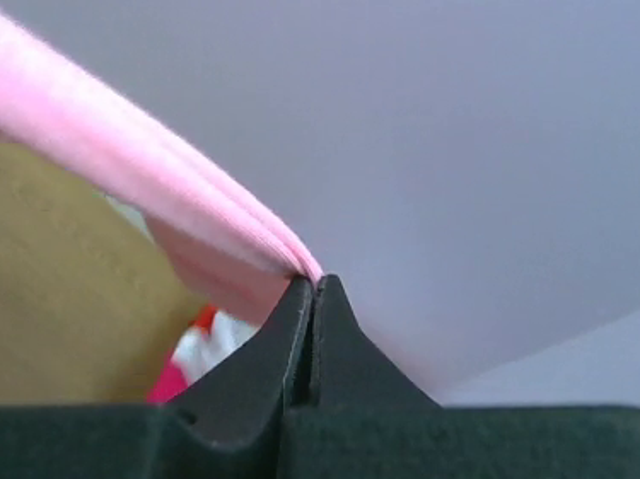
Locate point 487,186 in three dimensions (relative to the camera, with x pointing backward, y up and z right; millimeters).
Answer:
(-617, 49, 156)

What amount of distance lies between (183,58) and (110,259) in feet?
0.75

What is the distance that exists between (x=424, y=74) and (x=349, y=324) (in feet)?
1.62

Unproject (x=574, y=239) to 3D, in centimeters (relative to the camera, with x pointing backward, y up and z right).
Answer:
(-61.9, 0.0, 23.8)

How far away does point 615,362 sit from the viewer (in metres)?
0.61

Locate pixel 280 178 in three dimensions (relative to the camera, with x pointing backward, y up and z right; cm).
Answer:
(-69.3, 6.4, -4.0)

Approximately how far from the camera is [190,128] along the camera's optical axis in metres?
0.69

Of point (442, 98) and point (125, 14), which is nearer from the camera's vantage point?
point (442, 98)

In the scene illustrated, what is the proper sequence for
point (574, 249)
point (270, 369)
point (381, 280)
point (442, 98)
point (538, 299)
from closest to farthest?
1. point (270, 369)
2. point (442, 98)
3. point (574, 249)
4. point (538, 299)
5. point (381, 280)

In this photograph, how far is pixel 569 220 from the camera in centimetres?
60.9

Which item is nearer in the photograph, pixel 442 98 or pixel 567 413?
pixel 567 413

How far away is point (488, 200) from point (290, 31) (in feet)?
0.79

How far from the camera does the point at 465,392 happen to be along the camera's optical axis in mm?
764

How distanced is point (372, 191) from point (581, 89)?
0.722 feet

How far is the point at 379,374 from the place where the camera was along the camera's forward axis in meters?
0.09

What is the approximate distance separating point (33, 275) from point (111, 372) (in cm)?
12.1

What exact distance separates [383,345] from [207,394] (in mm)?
718

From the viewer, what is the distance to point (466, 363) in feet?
2.50

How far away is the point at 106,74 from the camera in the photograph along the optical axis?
0.69 meters

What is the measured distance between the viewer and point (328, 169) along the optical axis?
66.7 centimetres

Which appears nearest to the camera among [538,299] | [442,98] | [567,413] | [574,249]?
[567,413]

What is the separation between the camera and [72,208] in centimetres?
72.0

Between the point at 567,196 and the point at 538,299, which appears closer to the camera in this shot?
the point at 567,196
